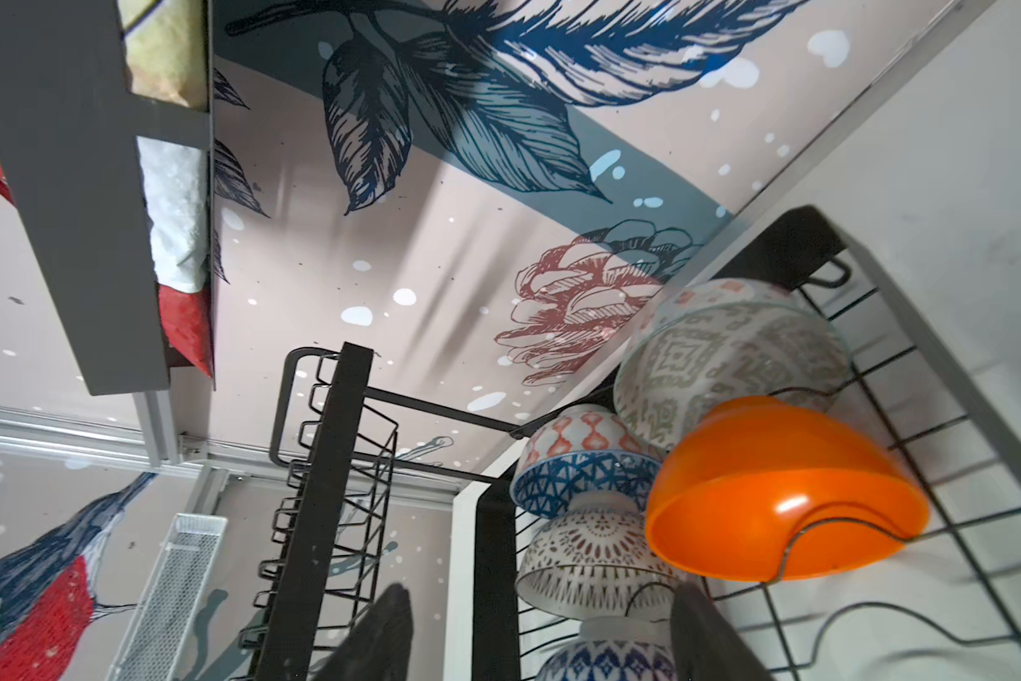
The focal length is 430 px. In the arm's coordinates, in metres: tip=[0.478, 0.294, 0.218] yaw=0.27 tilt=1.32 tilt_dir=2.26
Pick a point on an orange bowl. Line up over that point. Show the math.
Orange bowl: at (773, 470)
Spot straight below the gripper: (943, 649)
Error right in the picture ~ 0.010 m (measured in the arm's xy plane; from this camera angle, the point appears left of the landing spot)
Error up in the picture ~ 0.047 m
Picture right, in the arm's axes = (cos(yaw), sin(yaw)) = (cos(0.27), sin(0.27)) = (0.964, 0.267)
Picture up, in the arm's axes = (-sin(yaw), cos(yaw)) = (-0.267, 0.964)
Move = error right * picture right + error up * picture up = 0.010 * (0.964, 0.267) + 0.047 * (-0.267, 0.964) = (-0.003, 0.048) m
New position = tip + move = (0.478, 0.294) + (-0.003, 0.048) = (0.475, 0.342) m
Distance to move = sqrt((-0.003)**2 + 0.048**2) = 0.048 m
Already lined up (within 0.02 m)? 0.048 >= 0.02, so no
